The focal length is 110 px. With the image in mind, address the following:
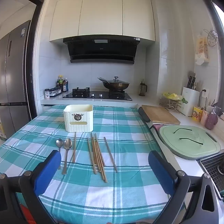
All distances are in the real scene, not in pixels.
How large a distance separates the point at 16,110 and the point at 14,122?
237mm

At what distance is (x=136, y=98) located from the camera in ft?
4.107

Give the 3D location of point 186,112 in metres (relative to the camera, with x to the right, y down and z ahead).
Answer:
(0.674, -0.012, 0.778)

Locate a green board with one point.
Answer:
(190, 141)

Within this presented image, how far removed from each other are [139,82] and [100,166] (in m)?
1.389

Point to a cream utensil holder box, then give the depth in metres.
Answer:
[78,118], 0.539 metres

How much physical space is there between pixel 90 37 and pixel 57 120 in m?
0.967

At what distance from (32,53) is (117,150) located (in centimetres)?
117.4

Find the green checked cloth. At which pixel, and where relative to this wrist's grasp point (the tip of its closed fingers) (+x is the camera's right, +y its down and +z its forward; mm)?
[123, 137], offset (69, 92, 425)

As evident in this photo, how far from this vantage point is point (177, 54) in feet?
2.757

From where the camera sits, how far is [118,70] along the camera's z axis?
145.2 centimetres

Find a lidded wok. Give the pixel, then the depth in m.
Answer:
(114, 84), 1.119 m

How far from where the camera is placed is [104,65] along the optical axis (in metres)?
1.422

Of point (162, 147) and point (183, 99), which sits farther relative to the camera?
point (183, 99)

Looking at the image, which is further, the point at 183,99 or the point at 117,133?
the point at 183,99

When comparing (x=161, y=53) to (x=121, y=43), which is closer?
(x=161, y=53)

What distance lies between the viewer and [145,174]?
0.326m

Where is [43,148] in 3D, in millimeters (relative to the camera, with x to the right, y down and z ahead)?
(-323, 168, 401)

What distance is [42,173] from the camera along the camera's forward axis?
0.060m

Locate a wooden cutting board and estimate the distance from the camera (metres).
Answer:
(159, 114), 0.701 metres

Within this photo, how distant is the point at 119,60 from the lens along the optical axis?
131.5 cm

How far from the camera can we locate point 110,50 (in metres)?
1.203
